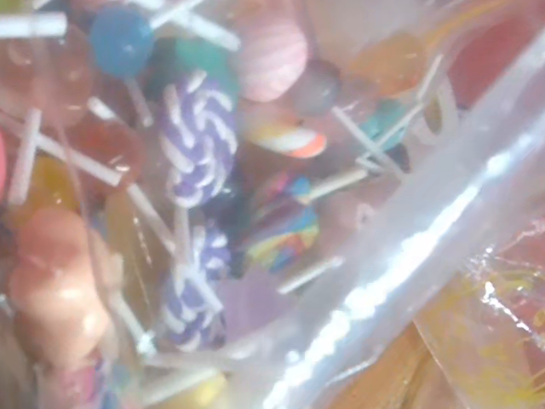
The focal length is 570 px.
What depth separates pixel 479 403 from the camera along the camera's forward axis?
0.367 metres

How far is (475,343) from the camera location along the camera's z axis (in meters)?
0.344

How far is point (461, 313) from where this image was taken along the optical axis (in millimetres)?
334

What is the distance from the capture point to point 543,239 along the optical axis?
0.340 meters

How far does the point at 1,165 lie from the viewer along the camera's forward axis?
0.086 m
